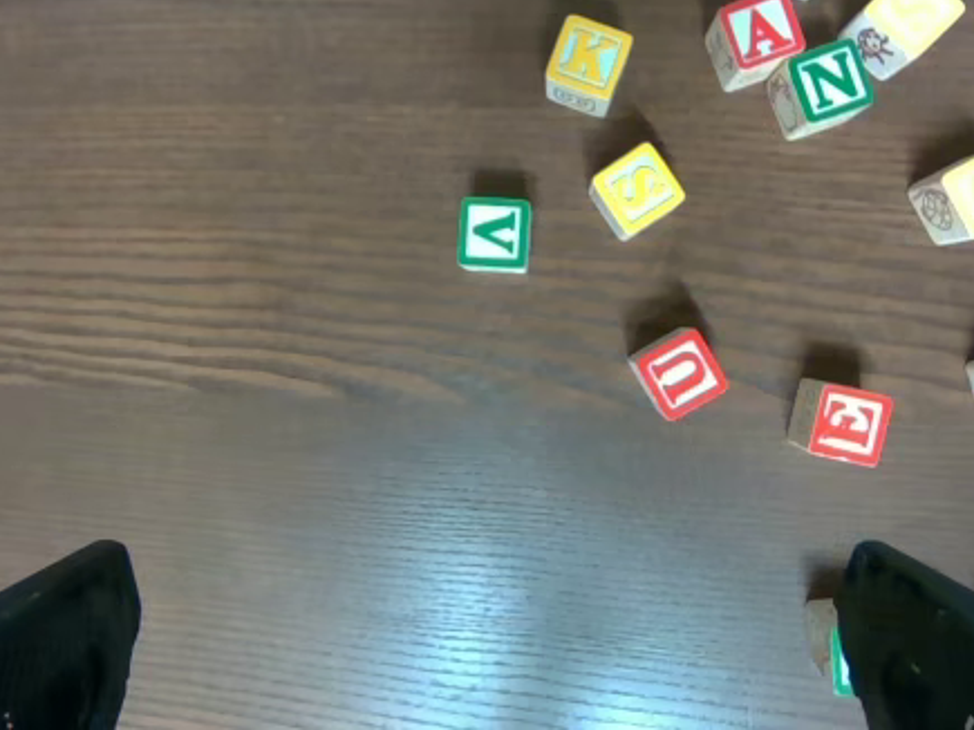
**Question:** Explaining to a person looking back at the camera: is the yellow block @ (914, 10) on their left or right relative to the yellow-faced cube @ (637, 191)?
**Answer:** left

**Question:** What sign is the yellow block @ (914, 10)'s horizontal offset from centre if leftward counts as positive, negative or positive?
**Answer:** negative

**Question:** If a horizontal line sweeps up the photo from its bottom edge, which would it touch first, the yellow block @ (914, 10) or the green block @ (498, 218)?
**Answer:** the green block

